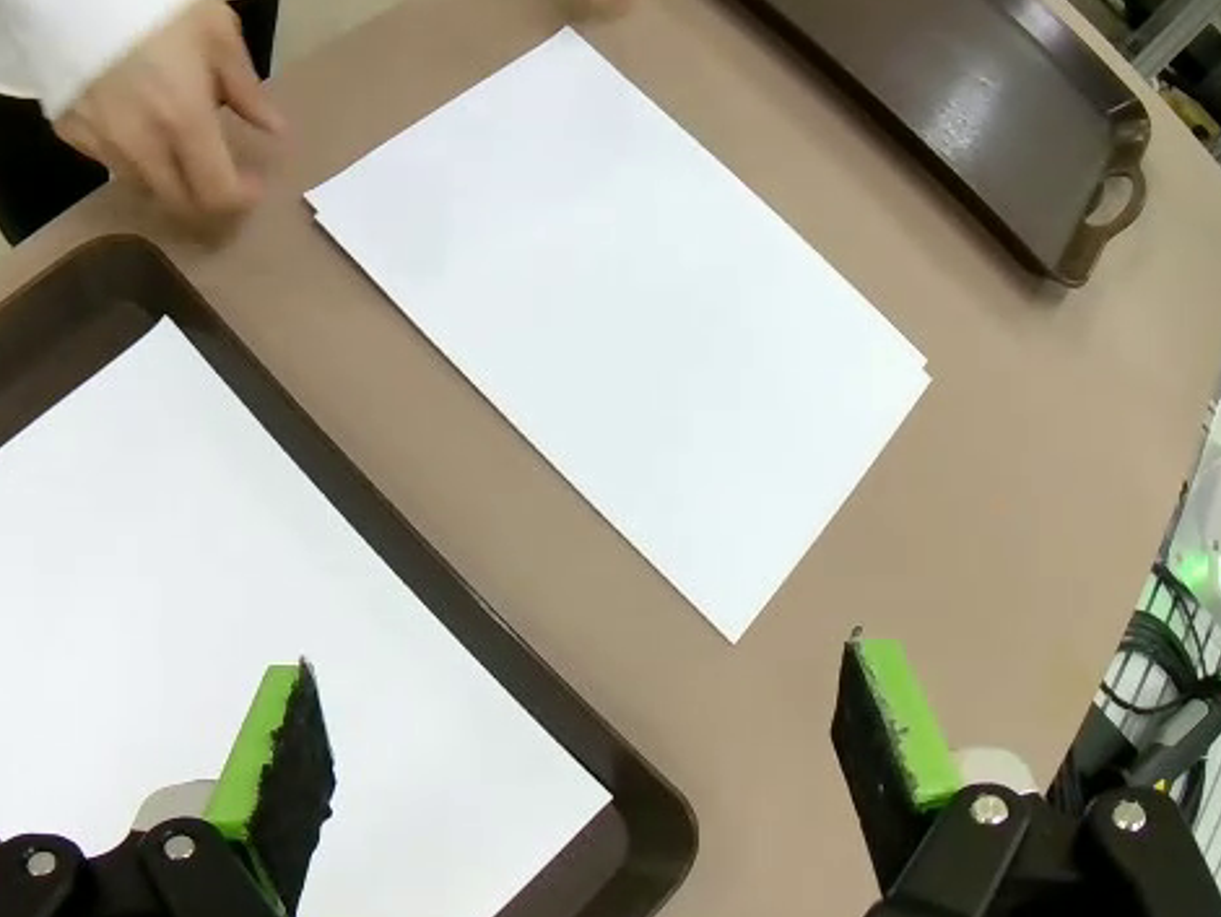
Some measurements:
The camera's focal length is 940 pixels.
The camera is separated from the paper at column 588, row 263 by 49.6 cm.
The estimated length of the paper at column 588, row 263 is 30.7 cm.
